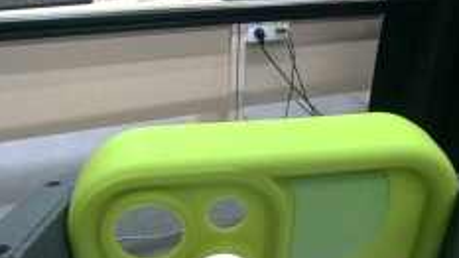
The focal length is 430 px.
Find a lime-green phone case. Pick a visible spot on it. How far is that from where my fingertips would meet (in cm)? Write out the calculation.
Where the fingertips would meet: at (259, 192), depth ≈ 11.4 cm
Lime-green phone case: at (257, 227), depth ≈ 8.4 cm
Forward = object depth - fingertip depth = 8.4 - 11.4 = -3.0 cm
Right of the fingertips ≈ -0.3 cm
Down from the fingertips ≈ 0.5 cm
Straight-line distance = sqrt(forward^2 + right^2 + down^2) = sqrt((-3.0)^2 + (-0.3)^2 + 0.5^2) = 3.1 cm
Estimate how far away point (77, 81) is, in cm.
147.3
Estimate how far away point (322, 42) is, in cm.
171.6
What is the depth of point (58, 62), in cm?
141.8
